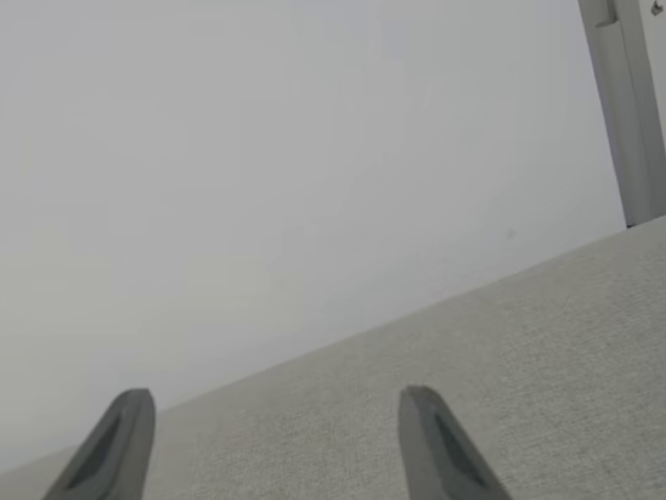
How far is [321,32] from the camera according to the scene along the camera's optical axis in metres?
0.52

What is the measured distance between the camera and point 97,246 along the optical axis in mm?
575

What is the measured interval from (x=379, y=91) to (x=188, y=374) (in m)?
0.35

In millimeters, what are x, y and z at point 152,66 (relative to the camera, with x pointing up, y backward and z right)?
(158, -513, -156)

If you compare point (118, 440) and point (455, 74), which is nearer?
point (118, 440)

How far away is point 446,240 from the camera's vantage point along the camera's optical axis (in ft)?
2.00

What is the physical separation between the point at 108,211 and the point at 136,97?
4.41 inches

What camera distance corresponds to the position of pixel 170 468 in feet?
1.23

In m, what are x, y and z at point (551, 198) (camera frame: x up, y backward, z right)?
(0.047, -0.602, 0.205)

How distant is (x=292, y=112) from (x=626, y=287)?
1.009 feet

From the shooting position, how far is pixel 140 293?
23.62 inches

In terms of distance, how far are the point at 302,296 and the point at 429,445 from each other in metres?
0.53

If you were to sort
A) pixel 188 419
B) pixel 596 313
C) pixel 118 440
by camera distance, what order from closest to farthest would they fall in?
pixel 118 440
pixel 596 313
pixel 188 419

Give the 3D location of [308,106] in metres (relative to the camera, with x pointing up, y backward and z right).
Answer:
(0.126, -0.541, -0.024)

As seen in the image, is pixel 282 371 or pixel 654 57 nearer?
pixel 282 371

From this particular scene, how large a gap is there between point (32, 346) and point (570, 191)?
0.57 metres

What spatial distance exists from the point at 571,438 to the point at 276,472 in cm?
15.5

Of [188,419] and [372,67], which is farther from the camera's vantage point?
[372,67]

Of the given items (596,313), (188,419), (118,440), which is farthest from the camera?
(188,419)

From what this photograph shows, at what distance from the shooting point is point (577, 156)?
0.59 m

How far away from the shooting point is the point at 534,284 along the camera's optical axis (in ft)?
1.34

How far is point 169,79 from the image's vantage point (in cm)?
52.0

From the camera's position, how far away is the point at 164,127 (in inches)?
21.04
